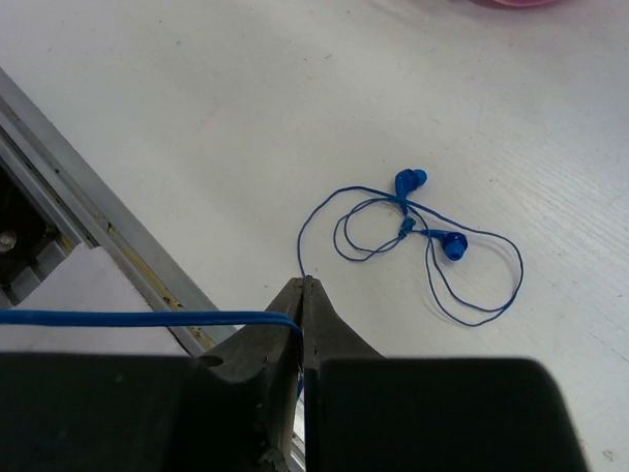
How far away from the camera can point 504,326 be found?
0.824 ft

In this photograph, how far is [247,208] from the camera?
0.311 m

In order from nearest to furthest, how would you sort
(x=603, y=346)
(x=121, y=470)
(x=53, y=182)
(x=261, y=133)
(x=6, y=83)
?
(x=121, y=470)
(x=603, y=346)
(x=261, y=133)
(x=53, y=182)
(x=6, y=83)

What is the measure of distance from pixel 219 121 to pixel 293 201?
99 millimetres

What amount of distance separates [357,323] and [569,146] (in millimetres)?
189

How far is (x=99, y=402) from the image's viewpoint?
0.106ft

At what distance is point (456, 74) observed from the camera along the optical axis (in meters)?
0.305

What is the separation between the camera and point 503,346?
24.8cm

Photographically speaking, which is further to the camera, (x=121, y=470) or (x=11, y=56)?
(x=11, y=56)

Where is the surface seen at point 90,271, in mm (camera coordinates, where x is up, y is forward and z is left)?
(-29, 325, 180)

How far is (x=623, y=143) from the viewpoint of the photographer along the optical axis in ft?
0.872

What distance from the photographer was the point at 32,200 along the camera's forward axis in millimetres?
356

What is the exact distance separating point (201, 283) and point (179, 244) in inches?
1.46

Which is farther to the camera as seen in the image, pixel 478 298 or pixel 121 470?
pixel 478 298

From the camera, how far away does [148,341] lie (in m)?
0.297

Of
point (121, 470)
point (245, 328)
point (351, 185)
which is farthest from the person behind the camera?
point (351, 185)

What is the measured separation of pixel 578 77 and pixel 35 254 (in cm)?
44.7

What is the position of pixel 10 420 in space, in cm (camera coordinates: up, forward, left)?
(-1.4, 3.1, 2.4)

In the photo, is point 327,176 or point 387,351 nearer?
point 387,351

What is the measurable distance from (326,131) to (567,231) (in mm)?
182

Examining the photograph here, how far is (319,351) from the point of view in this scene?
0.083 m

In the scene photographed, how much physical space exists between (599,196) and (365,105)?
0.173 m

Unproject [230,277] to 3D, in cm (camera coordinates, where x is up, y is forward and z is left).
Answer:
(-3.1, 29.9, 6.2)
